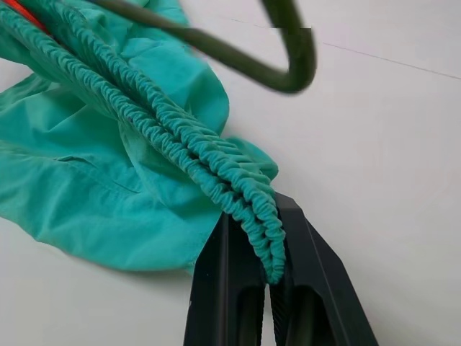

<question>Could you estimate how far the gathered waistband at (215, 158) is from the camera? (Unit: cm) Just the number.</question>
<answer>7.1</answer>
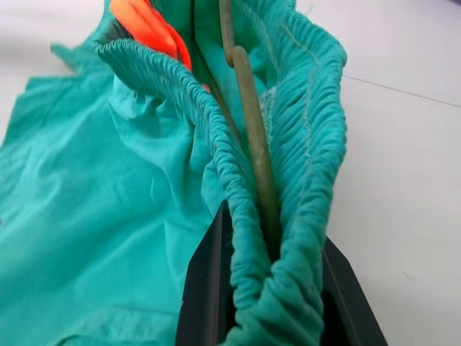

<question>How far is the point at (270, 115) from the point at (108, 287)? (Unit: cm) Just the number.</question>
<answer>13.5</answer>
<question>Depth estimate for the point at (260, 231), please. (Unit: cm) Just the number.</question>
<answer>6.5</answer>
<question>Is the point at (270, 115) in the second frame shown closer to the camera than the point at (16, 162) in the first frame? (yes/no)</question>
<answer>Yes</answer>
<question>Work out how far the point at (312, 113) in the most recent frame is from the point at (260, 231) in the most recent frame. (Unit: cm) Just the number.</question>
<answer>3.4</answer>
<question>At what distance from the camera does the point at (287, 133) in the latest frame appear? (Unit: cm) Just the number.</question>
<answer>7.9</answer>
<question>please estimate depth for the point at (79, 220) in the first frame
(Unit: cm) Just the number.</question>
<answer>15.4</answer>
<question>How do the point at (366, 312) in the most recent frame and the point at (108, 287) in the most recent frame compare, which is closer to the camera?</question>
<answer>point at (366, 312) in the most recent frame</answer>
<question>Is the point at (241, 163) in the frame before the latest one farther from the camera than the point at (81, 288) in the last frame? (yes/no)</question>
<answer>No</answer>
